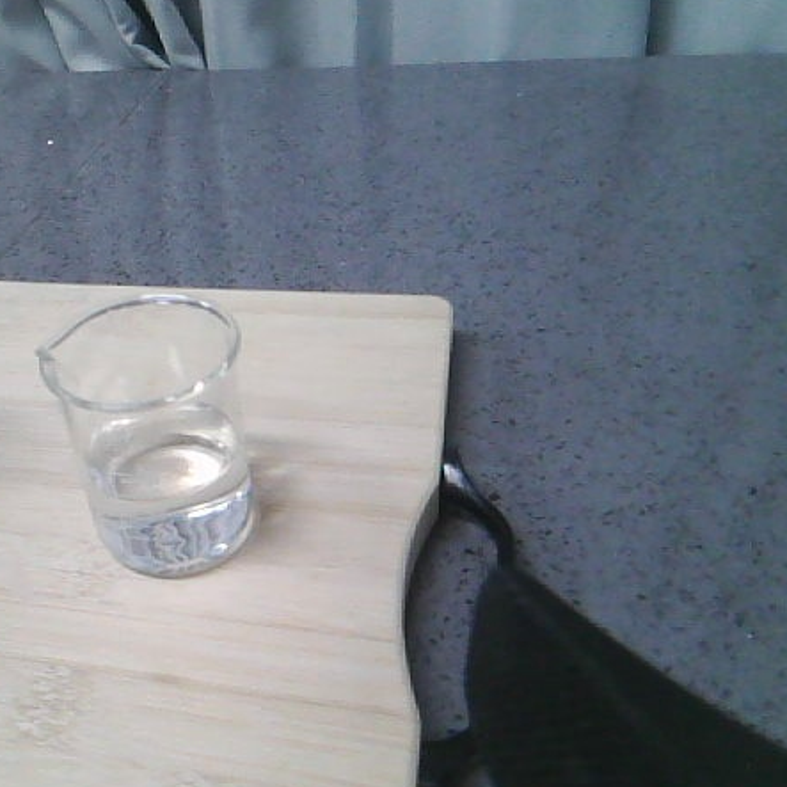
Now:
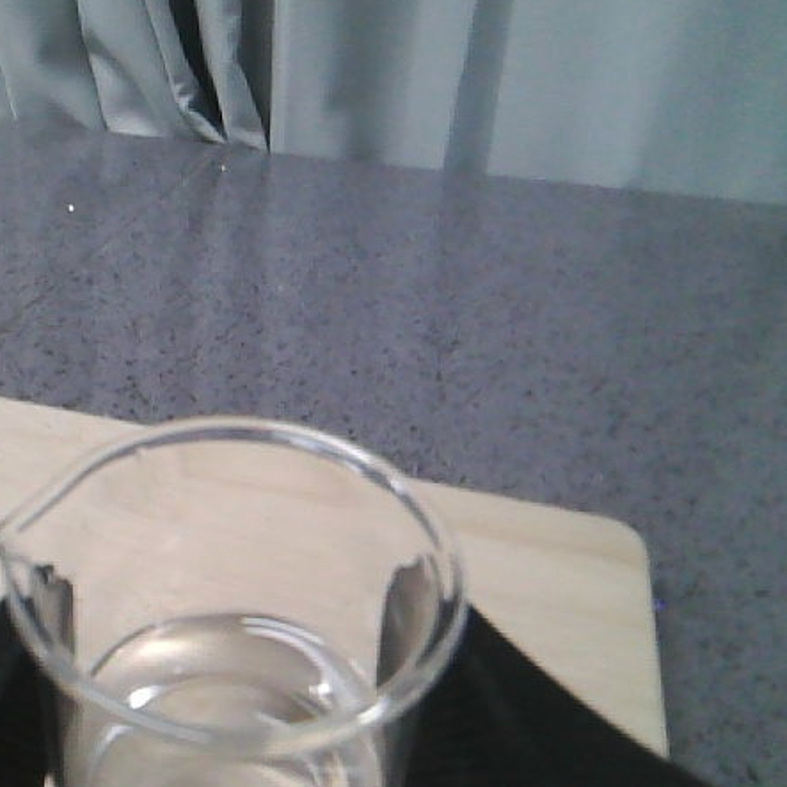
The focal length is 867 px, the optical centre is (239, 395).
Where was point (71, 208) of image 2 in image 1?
[50, 142]
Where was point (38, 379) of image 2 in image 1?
[49, 271]
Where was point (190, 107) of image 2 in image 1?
[136, 41]
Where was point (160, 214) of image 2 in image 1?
[122, 137]
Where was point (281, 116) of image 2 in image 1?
[213, 38]
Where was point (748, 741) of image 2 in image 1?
[511, 409]
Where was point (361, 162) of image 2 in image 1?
[285, 68]
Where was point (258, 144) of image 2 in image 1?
[197, 65]
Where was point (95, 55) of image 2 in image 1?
[48, 8]
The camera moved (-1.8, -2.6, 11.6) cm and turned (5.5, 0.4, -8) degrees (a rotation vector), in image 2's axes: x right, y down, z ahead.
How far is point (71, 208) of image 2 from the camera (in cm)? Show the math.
Match in image 1: (50, 142)
Lens distortion: small
Without the rotation = (50, 142) rotated by (-5.5, -0.4, 8) degrees = (79, 206)
Disparity in x = 79 - 71 = 8 px, too small to triangulate
Estimated depth ≈ 44.6 cm
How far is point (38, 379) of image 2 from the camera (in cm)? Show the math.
Match in image 1: (49, 271)
Lens distortion: small
Without the rotation = (49, 271) rotated by (-5.5, -0.4, 8) degrees = (58, 329)
Disparity in y = 329 - 379 = -50 px
Pixels from centre = 329 - 395 = -66 px
Depth = (focal length * move down - pixels from centre * move ahead) / disparity = (867 * (-2.6) - (-66) * 11.6) / (-50) = (-2254.2 - (-765.6)) / (-50) = -1488.6 / (-50) = 29.8 cm
